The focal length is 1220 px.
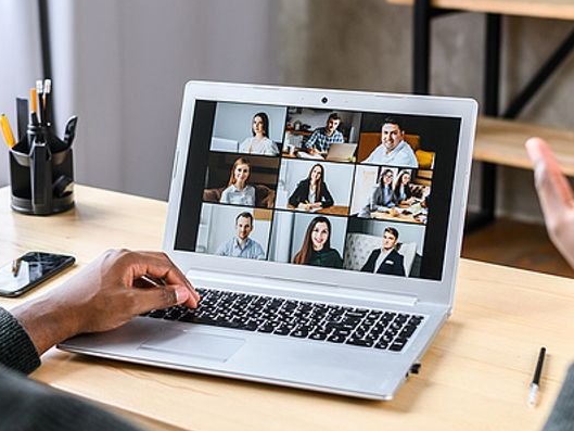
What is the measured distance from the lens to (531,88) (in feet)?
11.1

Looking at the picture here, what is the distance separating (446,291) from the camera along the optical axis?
4.42 ft

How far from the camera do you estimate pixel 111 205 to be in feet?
5.77

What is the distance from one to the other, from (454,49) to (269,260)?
7.26 feet

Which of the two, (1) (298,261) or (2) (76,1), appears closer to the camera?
(1) (298,261)

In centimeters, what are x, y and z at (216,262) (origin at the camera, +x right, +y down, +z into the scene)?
(-8, 6, 144)

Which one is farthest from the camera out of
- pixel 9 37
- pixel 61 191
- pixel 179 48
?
pixel 179 48

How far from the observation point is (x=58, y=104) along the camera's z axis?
2.91 metres

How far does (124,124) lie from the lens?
10.3ft

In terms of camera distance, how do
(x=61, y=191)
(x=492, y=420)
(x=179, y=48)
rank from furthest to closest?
1. (x=179, y=48)
2. (x=61, y=191)
3. (x=492, y=420)

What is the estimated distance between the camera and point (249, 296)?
137 cm

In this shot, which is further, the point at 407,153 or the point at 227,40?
the point at 227,40

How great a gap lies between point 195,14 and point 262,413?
2.30 m

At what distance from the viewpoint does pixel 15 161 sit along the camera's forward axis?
1.71 meters

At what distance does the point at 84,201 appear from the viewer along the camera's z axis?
5.84ft

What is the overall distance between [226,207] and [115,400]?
36 centimetres

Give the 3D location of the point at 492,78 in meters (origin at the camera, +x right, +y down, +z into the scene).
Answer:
(0.57, -0.38, 3.42)

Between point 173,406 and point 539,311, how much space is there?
0.46 meters

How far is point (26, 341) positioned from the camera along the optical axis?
1.20 metres

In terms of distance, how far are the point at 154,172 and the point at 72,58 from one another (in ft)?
1.68

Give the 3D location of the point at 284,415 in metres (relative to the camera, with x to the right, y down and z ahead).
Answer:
(0.00, 0.18, 1.10)

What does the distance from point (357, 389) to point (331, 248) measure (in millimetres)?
293
